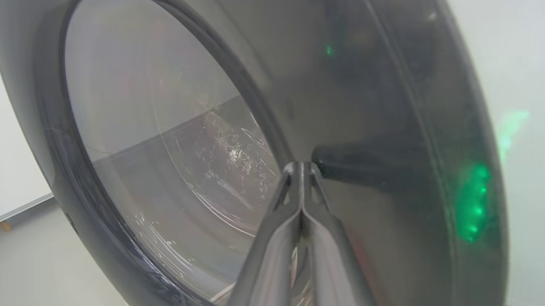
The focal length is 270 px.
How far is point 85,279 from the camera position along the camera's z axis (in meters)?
0.66

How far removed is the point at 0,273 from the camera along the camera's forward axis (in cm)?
67.1

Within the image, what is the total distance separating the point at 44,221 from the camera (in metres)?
0.84

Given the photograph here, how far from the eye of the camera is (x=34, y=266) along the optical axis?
69.4 centimetres

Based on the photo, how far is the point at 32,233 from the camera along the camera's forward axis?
792mm

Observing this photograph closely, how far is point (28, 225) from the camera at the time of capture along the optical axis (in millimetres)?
823

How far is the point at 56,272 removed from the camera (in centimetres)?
67.7

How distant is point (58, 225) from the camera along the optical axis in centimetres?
82.3
